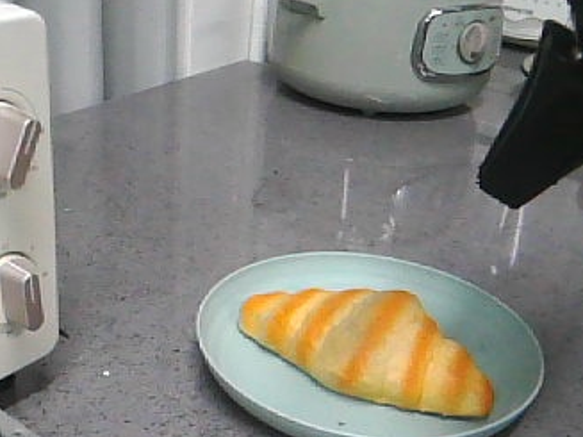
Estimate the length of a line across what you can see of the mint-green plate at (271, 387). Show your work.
True size ≈ 19.3 cm
Edge pixels: (197, 326), (540, 383)
Size in the image = √((540 − 197)² + (383 − 326)²) = 348 px
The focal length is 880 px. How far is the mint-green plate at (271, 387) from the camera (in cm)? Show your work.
Distance from the camera = focal length × true size ÷ size in the image = 880 × 19.3 ÷ 348 = 48.8 cm
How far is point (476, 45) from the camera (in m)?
0.857
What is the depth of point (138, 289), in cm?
58.3
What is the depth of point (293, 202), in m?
0.722
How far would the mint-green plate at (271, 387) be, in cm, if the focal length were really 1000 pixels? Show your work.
Distance from the camera = focal length × true size ÷ size in the image = 1000 × 19.3 ÷ 348 = 55.5 cm
